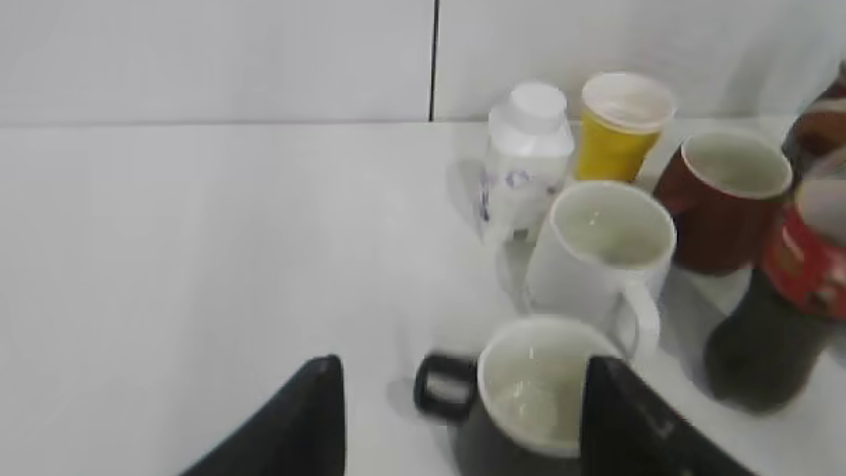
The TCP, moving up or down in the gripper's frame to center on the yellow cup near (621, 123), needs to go 1.5 inches down.
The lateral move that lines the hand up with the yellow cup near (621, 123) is 4.9 inches to the right.
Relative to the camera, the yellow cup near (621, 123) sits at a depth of 20.0 inches.
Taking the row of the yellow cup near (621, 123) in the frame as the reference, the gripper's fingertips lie below it.
